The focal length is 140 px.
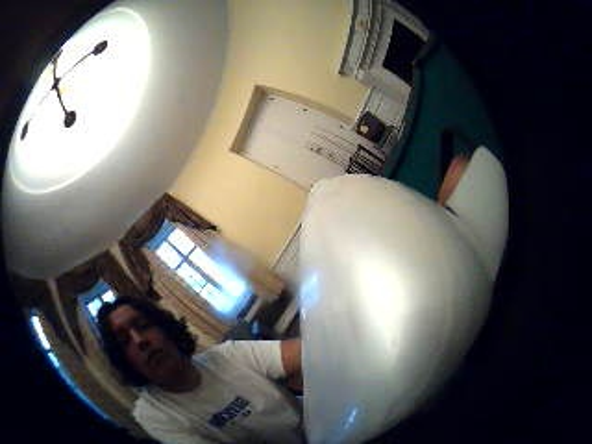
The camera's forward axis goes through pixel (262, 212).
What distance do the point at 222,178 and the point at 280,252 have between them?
1.789 m

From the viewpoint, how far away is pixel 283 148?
259.6 cm

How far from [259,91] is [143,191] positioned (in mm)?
3189

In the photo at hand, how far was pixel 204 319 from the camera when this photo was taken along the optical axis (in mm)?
1713

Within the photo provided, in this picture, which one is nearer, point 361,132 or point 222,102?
point 361,132

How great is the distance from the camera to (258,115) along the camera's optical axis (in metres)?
2.597

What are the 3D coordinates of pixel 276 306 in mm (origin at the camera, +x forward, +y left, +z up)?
(2253, -249, -1669)

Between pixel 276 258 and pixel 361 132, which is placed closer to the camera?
pixel 361 132

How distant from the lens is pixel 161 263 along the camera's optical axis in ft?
6.800

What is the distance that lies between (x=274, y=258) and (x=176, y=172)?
2.830m

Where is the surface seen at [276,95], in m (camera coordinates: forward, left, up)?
(2.306, -0.276, 2.324)

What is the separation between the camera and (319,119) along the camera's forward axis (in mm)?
2223

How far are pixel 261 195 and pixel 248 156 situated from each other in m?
0.941

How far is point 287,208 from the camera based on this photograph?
2.498m

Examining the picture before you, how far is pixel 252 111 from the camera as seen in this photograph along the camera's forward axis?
2.533 metres

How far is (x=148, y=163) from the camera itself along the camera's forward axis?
2307 millimetres

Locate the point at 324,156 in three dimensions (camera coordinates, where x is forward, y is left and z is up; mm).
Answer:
(2367, -1124, 1024)

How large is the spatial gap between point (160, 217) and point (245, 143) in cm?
228.5

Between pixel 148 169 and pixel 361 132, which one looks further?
pixel 148 169

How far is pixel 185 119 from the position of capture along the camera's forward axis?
234.1 centimetres

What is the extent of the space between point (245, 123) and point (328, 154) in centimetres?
173.1
